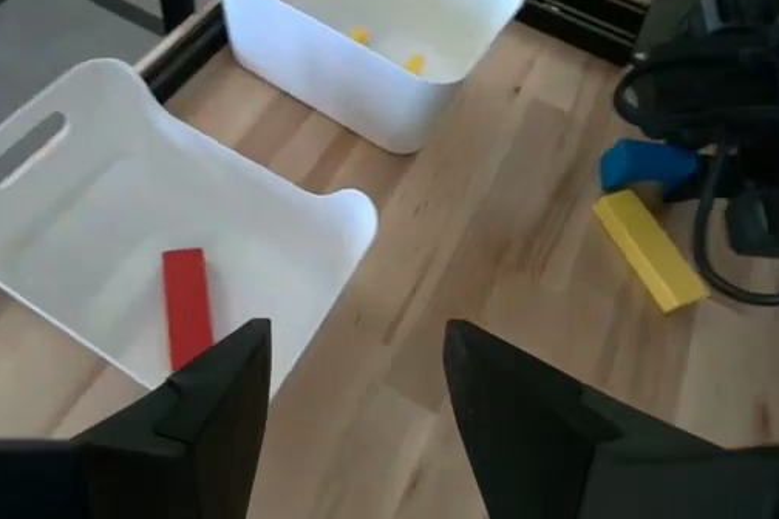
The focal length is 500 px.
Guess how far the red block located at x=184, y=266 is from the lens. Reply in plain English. From the lens, the red block located at x=184, y=266 is about 301mm away.
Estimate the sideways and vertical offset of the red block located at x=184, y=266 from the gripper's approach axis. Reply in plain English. The sideways and vertical offset from the gripper's axis to the red block located at x=184, y=266 is 92mm left and 52mm down.
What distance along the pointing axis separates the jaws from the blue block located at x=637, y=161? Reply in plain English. Along the gripper's pointing direction, the blue block located at x=637, y=161 lies ahead of the fingertips by 274mm.
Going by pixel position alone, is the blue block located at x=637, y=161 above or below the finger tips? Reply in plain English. In the image, the blue block located at x=637, y=161 is above the finger tips.
